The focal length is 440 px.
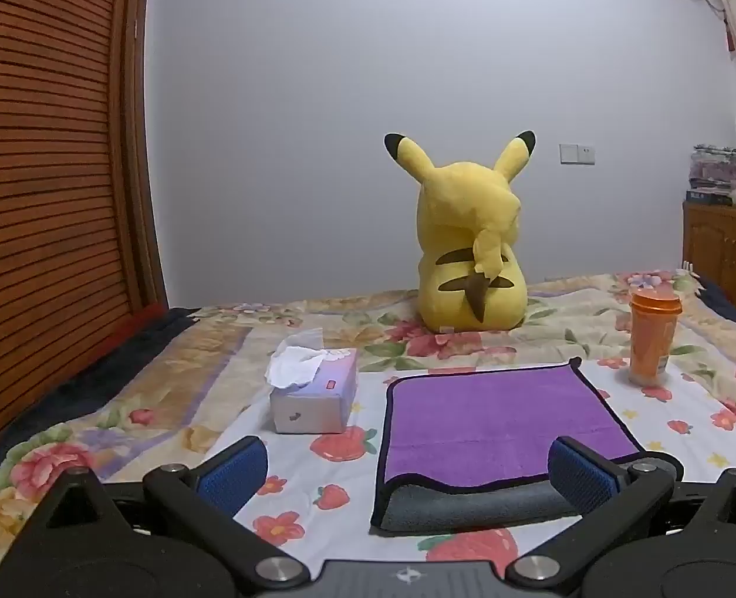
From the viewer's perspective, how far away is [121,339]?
0.828 m

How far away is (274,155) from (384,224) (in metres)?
0.580

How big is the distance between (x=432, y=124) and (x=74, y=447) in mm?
1739

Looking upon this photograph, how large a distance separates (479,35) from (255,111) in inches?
41.05

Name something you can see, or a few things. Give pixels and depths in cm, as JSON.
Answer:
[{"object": "yellow plush toy", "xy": [468, 243], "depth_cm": 87.2}, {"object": "towel", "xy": [495, 432], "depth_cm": 48.2}, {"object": "tissue box", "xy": [316, 396], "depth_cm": 51.7}, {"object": "orange cup", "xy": [652, 337], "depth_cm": 52.3}, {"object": "strawberry-print cloth", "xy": [313, 496], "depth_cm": 40.4}]

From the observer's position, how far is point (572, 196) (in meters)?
1.787

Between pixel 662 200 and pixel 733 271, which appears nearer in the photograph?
pixel 733 271

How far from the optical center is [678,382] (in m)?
0.535

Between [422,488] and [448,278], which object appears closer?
[422,488]

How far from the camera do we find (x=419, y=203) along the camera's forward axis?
0.925 metres

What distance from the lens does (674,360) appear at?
63.5 cm

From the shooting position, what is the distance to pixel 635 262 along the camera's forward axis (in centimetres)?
182.4

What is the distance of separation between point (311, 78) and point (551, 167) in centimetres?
112.7

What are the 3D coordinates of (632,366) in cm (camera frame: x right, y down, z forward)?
(39.8, 9.6, 56.5)

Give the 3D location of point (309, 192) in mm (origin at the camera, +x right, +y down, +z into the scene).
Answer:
(-260, -467, 1875)

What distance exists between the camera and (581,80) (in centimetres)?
164.2

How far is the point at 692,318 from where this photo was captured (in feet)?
2.720

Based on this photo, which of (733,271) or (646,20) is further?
(646,20)
